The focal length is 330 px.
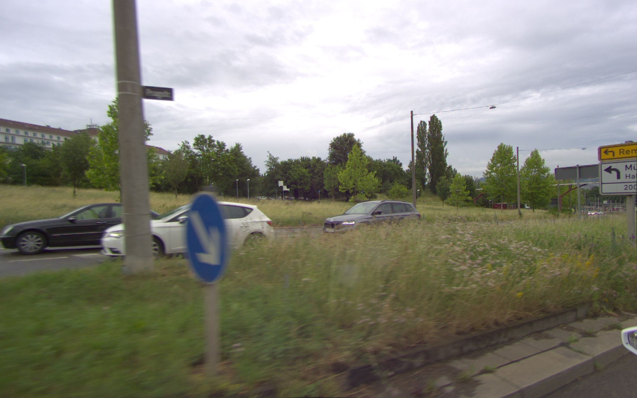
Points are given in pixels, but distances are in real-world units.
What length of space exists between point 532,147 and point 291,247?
78391 mm

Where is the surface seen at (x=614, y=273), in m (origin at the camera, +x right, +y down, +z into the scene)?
(4.29, 1.01, 4.77)

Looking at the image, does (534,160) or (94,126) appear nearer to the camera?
(94,126)

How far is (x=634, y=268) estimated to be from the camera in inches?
201

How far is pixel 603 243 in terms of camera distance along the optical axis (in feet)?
21.5

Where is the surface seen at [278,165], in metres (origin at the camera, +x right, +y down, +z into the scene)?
(-10.23, -8.29, 78.31)

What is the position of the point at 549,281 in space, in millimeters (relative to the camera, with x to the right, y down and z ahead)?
(2783, 930, 3974)

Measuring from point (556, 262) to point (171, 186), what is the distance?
4.48 meters

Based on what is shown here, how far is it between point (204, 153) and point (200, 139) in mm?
3811

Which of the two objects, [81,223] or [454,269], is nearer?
[454,269]

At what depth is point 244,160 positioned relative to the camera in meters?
66.2

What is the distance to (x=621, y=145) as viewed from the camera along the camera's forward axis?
352 inches

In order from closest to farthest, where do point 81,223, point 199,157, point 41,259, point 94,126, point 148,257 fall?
point 148,257 < point 41,259 < point 81,223 < point 94,126 < point 199,157

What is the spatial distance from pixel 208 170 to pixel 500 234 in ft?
187

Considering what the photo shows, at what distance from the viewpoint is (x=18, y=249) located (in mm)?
8564

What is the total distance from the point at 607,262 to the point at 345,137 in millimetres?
65933

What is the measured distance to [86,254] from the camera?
9306mm

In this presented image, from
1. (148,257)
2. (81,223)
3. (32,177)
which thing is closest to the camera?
(148,257)

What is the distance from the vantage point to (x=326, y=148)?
71.1 metres

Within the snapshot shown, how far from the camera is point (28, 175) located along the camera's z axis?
230ft

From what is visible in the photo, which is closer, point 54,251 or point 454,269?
point 454,269

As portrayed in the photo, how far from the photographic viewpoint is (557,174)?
16355 millimetres

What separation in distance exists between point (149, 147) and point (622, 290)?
23969mm
